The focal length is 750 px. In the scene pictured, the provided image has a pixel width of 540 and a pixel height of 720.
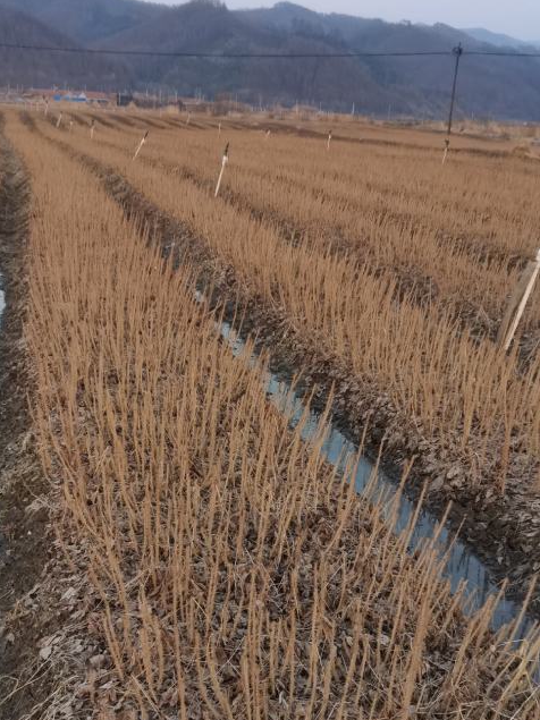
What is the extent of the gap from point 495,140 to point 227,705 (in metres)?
46.5

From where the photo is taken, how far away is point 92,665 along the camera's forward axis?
11.1 ft

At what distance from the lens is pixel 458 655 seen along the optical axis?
3.16 meters

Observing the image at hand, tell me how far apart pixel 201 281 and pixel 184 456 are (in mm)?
6747

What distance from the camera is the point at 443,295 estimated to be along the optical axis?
10058 millimetres

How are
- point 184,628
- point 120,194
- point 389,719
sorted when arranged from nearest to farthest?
point 389,719
point 184,628
point 120,194

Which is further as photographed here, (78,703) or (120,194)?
(120,194)

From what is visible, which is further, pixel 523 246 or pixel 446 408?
pixel 523 246

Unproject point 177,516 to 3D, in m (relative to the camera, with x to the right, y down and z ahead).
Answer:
(-0.52, 0.87, 4.08)

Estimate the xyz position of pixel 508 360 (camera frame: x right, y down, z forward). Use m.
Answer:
(2.10, 0.02, 6.74)

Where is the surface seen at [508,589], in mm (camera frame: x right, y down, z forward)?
(1521, 1461, 4687)

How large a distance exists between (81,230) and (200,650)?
8610 mm

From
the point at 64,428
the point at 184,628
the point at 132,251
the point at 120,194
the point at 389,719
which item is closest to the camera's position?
the point at 389,719

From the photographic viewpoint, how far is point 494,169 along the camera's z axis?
24804 mm

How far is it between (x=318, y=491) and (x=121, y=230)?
809 cm

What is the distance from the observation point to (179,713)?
120 inches

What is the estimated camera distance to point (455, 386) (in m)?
6.70

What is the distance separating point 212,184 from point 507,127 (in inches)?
1679

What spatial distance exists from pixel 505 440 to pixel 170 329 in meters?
3.55

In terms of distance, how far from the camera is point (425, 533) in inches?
212

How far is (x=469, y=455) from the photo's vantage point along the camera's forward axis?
578 cm

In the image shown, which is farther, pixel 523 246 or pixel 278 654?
pixel 523 246

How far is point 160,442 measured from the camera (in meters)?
5.10
